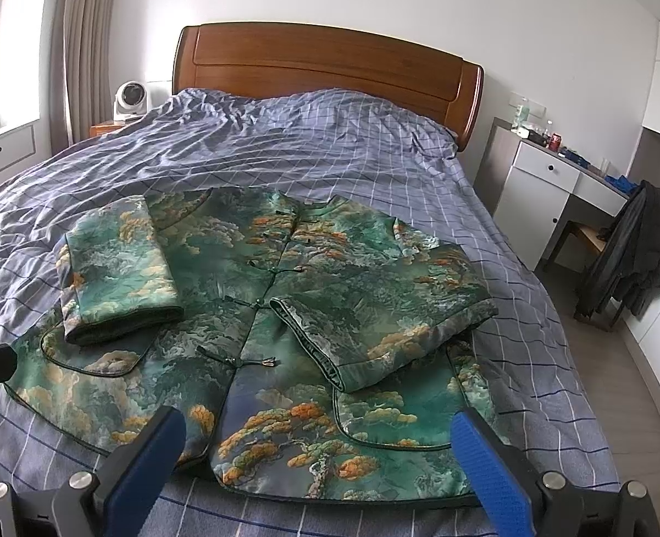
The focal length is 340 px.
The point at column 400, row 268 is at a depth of 48 cm.
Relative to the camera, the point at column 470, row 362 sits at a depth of 36 cm.
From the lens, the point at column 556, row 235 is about 213 cm away.
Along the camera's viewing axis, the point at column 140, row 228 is 46 cm out.
